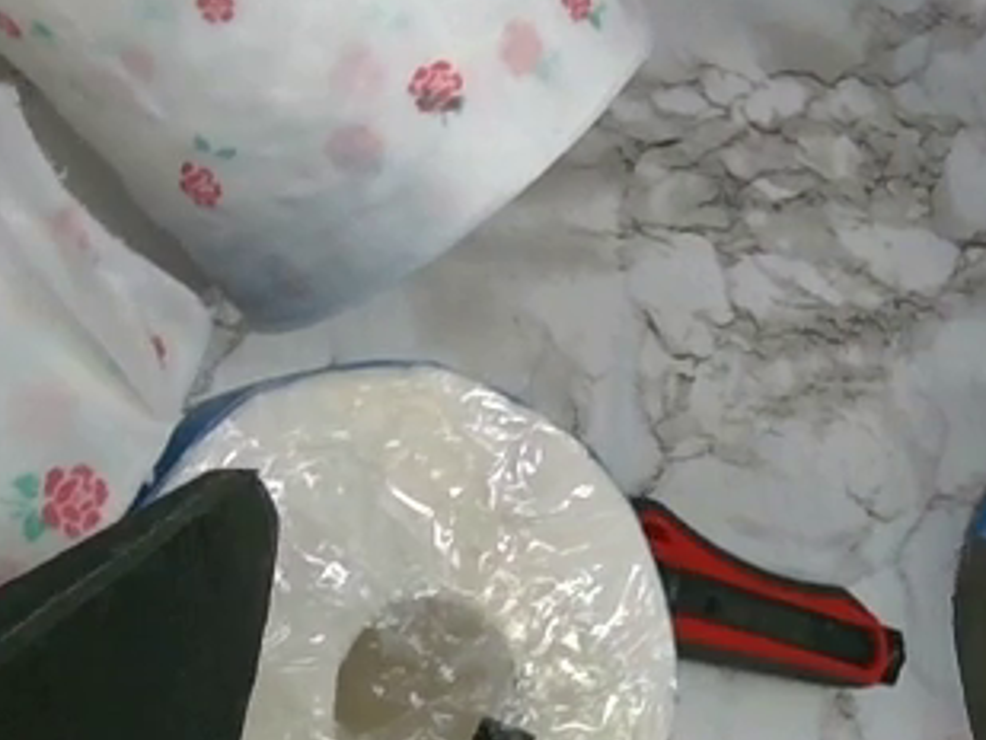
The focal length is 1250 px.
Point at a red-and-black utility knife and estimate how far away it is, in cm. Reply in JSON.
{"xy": [741, 617], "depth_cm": 38.1}
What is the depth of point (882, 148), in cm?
47.7
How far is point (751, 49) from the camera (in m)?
0.428
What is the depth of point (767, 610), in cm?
38.9
